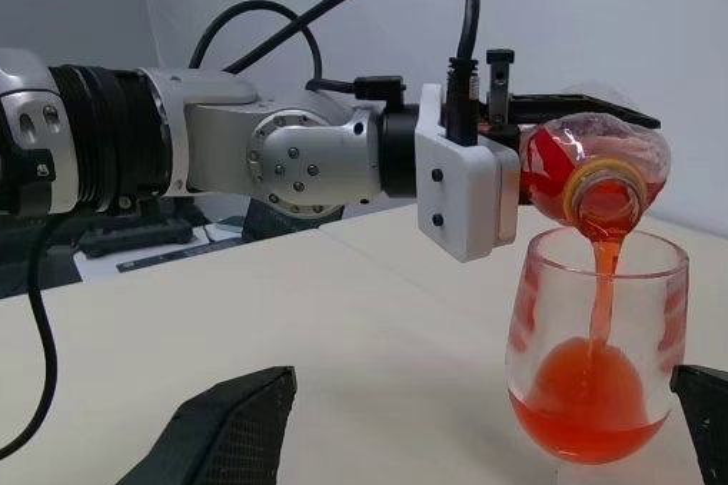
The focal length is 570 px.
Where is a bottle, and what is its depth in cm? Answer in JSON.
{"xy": [595, 169], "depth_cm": 21.5}
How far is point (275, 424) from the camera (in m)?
0.091
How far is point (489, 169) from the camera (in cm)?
21.9
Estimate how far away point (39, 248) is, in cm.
28.2
